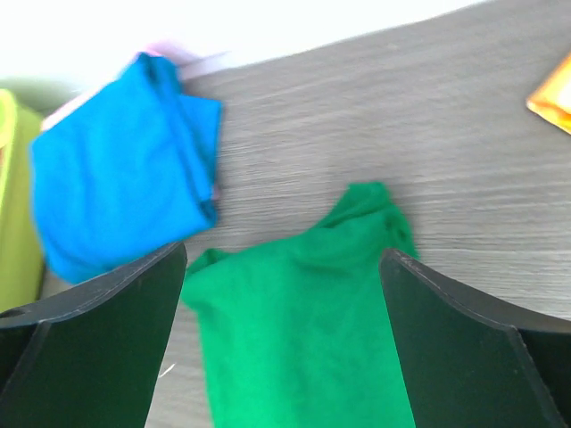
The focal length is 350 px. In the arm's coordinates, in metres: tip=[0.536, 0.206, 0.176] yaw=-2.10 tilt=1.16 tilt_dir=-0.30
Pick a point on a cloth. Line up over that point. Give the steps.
Cloth: at (126, 168)
Going straight down, the gripper lands at: (364, 273)
Offset right in the image ≈ -0.233 m
Offset up in the image ≈ 0.108 m
Image right, in the arm's axes = (cos(yaw), sin(yaw)) = (cos(-2.10), sin(-2.10)) = (-0.505, -0.863)
Image up, in the arm's axes = (-sin(yaw), cos(yaw)) = (0.863, -0.505)
Move = offset right × image right + offset up × image up = -0.233 × (-0.505, -0.863) + 0.108 × (0.863, -0.505) = (0.211, 0.147) m
Target = tip + move = (0.536, 0.206) + (0.211, 0.147) = (0.747, 0.353) m
Length of the move = √(0.211² + 0.147²) = 0.257 m
Lined up already (within 0.02 m)? 0.257 ≥ 0.02, so no
